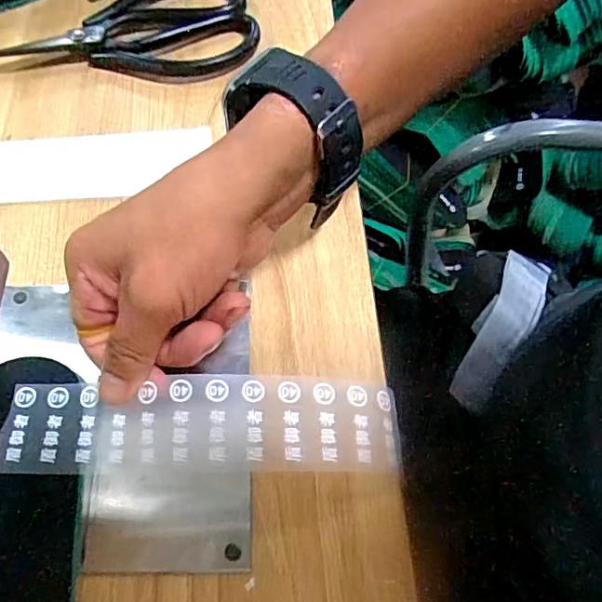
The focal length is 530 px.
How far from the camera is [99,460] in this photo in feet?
0.739

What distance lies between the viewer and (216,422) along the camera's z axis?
0.728ft

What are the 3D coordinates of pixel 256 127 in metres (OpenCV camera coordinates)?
(-0.019, -0.069, 0.217)

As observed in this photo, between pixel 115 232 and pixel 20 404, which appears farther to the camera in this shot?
pixel 20 404

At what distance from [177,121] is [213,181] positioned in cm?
15.7

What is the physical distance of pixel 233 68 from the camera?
366 mm

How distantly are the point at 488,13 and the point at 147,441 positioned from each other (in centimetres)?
24.3

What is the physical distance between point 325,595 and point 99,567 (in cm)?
9.5

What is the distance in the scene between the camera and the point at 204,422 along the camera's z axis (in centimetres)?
22.1

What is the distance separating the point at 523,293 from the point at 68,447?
400 millimetres

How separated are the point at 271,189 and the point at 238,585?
6.42 inches

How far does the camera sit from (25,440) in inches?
8.93

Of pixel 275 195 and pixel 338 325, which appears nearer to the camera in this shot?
pixel 275 195

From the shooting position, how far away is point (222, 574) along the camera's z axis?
0.210m

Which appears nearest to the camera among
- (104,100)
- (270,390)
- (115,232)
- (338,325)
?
(115,232)

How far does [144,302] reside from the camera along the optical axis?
0.202 meters

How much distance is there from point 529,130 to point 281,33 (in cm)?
21.6

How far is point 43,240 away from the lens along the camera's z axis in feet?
0.950

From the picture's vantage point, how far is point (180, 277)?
0.202 meters

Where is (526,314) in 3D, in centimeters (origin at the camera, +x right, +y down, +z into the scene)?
(18.9, 1.3, 47.4)

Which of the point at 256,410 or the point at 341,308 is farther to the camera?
the point at 341,308

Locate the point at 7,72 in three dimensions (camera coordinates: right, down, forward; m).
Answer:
(-0.199, -0.155, 0.354)

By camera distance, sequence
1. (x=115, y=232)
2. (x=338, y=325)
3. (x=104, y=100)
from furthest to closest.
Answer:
(x=104, y=100)
(x=338, y=325)
(x=115, y=232)
